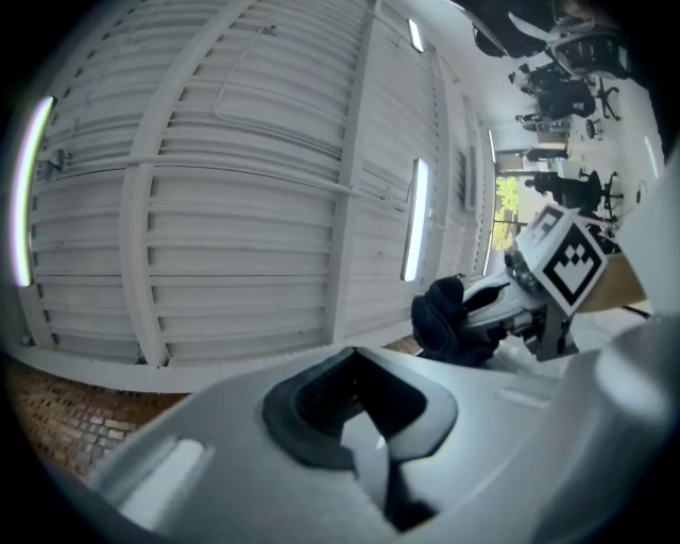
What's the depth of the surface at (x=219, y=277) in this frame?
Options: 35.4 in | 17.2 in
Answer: 35.4 in
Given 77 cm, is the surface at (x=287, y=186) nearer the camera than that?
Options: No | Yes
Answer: No
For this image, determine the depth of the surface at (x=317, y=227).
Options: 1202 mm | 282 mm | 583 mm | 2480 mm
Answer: 1202 mm
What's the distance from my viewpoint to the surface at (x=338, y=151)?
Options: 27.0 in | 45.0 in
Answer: 45.0 in
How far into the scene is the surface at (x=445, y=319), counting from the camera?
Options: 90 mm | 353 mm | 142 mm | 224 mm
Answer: 142 mm
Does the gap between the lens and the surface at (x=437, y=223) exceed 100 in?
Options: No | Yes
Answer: No
